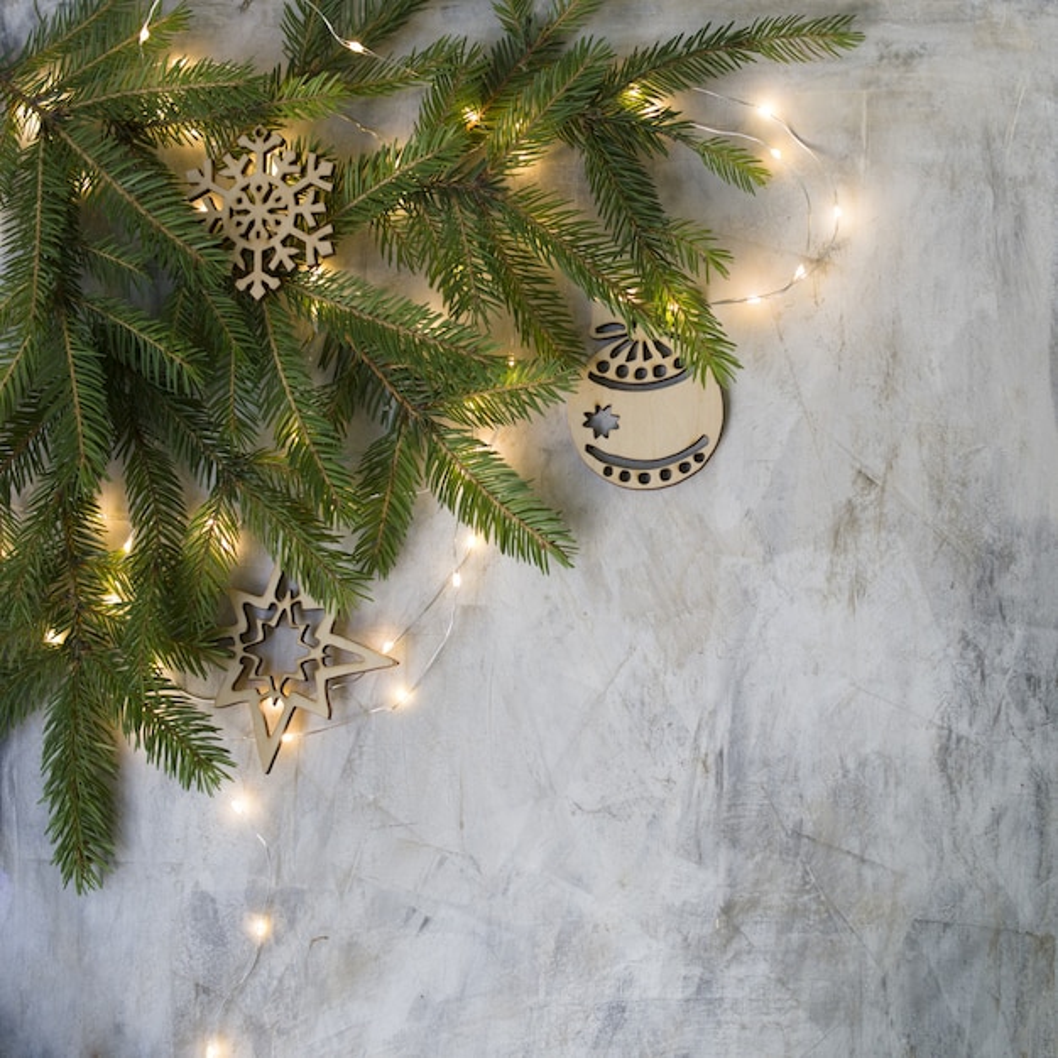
The fir branch @ (732, 53) lies at a distance from the spot at pixel (31, 103) of about 14.0 inches.
The fir branch @ (732, 53) has a depth from the camera of 35.2 inches.
The image puts the spot at pixel (938, 259) at a depth of 35.8 inches.
The camera depth at the spot at pixel (622, 286) is 34.8 inches.
The camera is separated from the spot at pixel (654, 436) by 36.3 inches.
The camera depth at the spot at pixel (31, 103) is 35.3 inches.
The distance separating the spot at pixel (622, 286) and the spot at pixel (654, 436) is roughly 3.3 inches.
